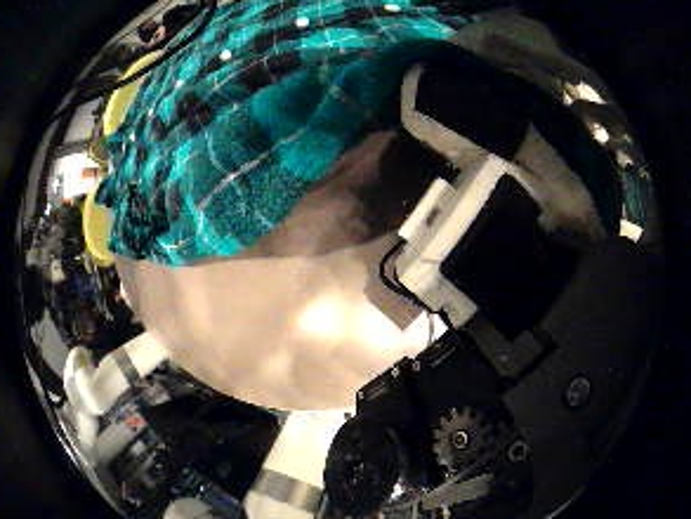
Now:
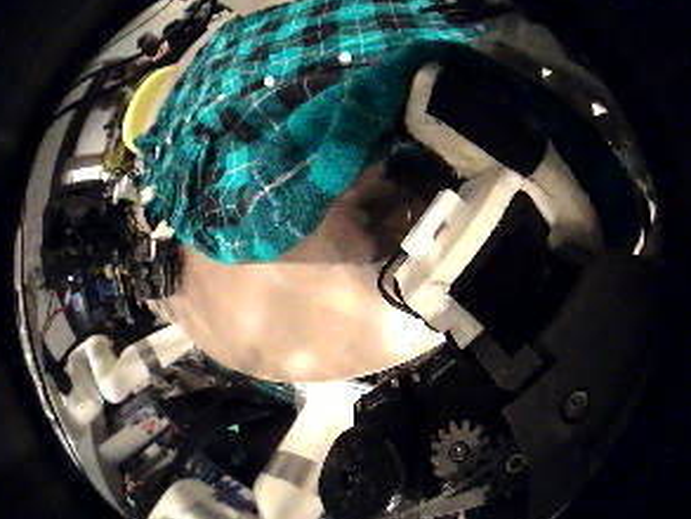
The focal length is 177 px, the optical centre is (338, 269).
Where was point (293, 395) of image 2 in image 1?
[274, 409]
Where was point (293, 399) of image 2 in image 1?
[275, 413]
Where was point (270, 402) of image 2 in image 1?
[252, 412]
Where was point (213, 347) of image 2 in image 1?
[184, 359]
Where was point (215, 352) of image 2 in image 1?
[187, 364]
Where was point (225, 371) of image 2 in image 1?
[201, 382]
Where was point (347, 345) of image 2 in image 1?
[329, 371]
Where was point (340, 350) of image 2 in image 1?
[321, 376]
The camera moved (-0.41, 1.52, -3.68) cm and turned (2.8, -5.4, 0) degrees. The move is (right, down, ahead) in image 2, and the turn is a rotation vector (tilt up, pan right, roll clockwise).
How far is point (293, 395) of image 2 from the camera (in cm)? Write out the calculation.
Match in image 1: (274, 409)
Lens distortion: too large to triangulate
Estimated depth ≈ 30.2 cm
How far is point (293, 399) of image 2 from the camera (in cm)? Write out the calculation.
Match in image 1: (275, 413)
Lens distortion: too large to triangulate
Estimated depth ≈ 30.7 cm
